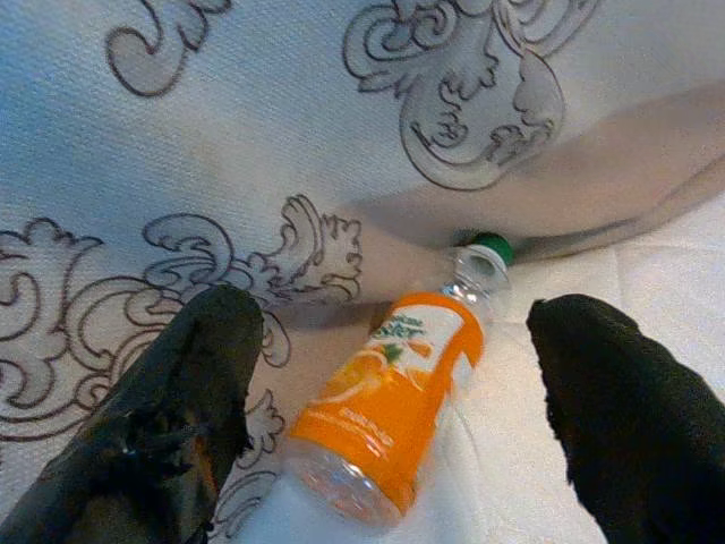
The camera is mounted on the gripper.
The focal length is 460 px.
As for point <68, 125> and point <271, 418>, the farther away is point <271, 418>.
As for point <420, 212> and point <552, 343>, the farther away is point <420, 212>.
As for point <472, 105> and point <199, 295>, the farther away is point <472, 105>.
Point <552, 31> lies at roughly 0.203 m from the camera.
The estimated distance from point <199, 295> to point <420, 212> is 0.149 m.
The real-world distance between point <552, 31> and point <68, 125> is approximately 0.193 m.
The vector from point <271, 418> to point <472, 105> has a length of 0.162 m.
